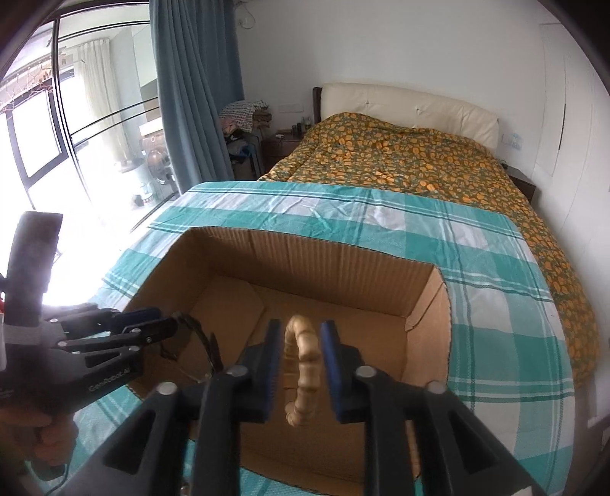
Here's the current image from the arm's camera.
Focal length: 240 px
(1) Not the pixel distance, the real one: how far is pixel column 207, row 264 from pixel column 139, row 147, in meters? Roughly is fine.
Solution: ~2.81 meters
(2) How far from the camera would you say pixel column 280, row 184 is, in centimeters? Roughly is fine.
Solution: ~56 centimeters
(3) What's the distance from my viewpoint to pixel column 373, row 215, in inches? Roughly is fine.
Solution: ~17 inches
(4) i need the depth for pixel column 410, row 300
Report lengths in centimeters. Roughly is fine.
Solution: ~23 centimeters
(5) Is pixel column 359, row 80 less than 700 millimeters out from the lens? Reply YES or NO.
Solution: NO
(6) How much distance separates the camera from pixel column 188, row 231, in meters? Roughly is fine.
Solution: ~0.27 meters
